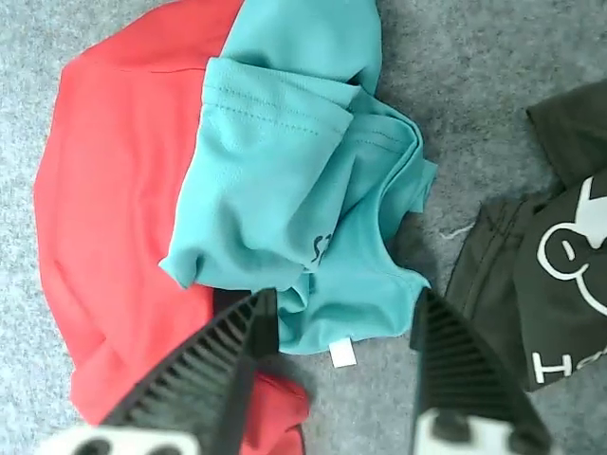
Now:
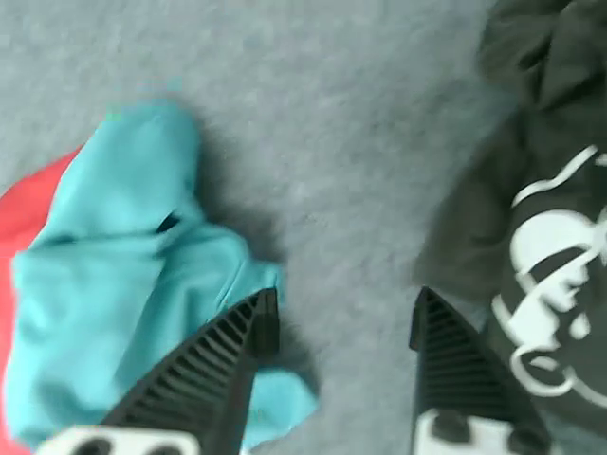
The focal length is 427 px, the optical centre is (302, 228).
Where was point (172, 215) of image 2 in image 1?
[360, 73]
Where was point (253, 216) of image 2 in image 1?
[413, 106]
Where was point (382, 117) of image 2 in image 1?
[593, 25]
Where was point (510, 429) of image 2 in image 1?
on the gripper
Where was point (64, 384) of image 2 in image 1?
[238, 214]
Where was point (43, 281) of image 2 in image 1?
[238, 98]
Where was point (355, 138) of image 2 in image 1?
[555, 43]
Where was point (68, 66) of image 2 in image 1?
out of view
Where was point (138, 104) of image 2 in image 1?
out of view
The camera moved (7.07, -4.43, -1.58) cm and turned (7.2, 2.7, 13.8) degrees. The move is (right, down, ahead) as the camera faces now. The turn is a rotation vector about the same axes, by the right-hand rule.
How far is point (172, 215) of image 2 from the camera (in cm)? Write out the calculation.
In image 1: (360, 73)
Lens distortion: small
Corrected for the turn = (360, 73) rotated by (-7.2, -2.7, -13.8) degrees = (307, 125)
Parallax in x = 307 - 172 = 135 px
Pixels from centre = 307 - 302 = 5 px
Depth = (focal length * move right - pixels from centre * move ahead) / parallax = (427 * 7.07 - 5 * (-1.58)) / 135 = (3018.89 - (-7.9)) / 135 = 3026.79 / 135 = 22.4 cm
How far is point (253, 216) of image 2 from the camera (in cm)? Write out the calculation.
In image 1: (413, 106)
Lens distortion: small
Corrected for the turn = (413, 106) rotated by (-7.2, -2.7, -13.8) degrees = (364, 143)
Parallax in x = 364 - 253 = 111 px
Pixels from centre = 364 - 302 = 62 px
Depth = (focal length * move right - pixels from centre * move ahead) / parallax = (427 * 7.07 - 62 * (-1.58)) / 111 = (3018.89 - (-97.96)) / 111 = 3116.85 / 111 = 28.1 cm
